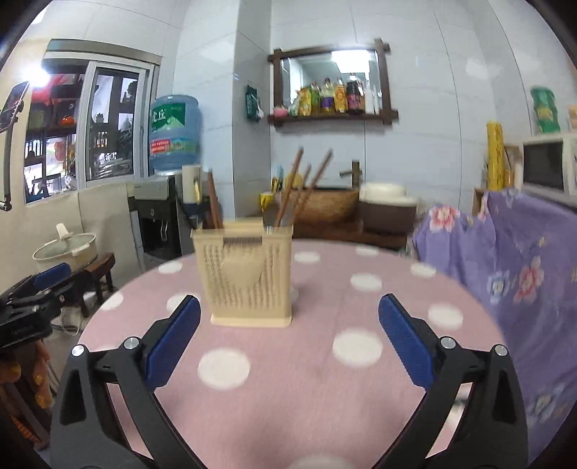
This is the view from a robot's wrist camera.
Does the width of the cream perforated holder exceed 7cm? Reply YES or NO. YES
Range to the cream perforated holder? approximately 29.4cm
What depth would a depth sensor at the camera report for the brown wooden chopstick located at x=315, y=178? approximately 28.0cm
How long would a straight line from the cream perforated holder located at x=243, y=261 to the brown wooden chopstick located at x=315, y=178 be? approximately 14.6cm
